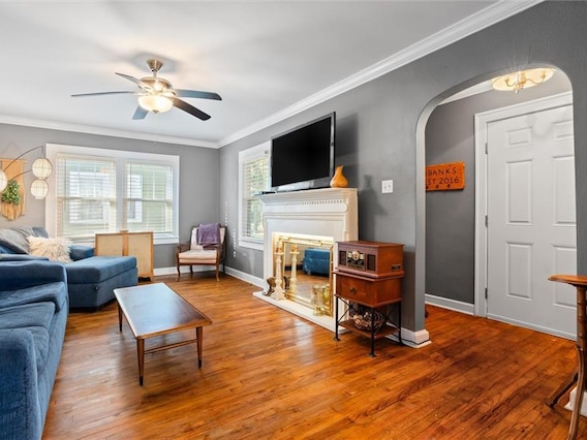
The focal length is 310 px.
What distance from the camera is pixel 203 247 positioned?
18.2 feet

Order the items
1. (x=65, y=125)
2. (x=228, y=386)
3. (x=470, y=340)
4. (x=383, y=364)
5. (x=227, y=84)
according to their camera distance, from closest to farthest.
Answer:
1. (x=228, y=386)
2. (x=383, y=364)
3. (x=470, y=340)
4. (x=227, y=84)
5. (x=65, y=125)

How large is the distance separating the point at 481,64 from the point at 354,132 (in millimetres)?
1216

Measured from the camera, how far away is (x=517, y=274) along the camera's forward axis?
3.28 meters

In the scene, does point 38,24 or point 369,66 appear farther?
point 369,66

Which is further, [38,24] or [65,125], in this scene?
[65,125]

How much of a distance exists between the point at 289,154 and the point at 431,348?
2519 mm

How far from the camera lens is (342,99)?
3433 mm

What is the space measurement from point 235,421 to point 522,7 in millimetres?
3077

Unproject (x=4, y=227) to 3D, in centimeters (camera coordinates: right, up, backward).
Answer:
(-419, -11, -432)

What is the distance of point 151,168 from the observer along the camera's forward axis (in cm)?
552

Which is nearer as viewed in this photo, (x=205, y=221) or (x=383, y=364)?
(x=383, y=364)

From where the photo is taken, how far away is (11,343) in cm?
118

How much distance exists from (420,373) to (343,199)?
1582mm

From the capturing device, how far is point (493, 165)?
135 inches

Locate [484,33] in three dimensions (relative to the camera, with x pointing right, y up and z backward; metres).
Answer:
(1.36, 1.34, -2.29)

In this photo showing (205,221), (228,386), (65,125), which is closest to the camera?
(228,386)

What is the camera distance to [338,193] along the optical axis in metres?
3.09

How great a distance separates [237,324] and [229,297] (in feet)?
3.42

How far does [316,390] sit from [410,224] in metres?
1.56

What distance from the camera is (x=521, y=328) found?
3.16 m

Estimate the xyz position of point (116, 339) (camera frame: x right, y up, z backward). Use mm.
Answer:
(-1598, -1073, -2730)

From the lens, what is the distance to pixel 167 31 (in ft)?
7.78
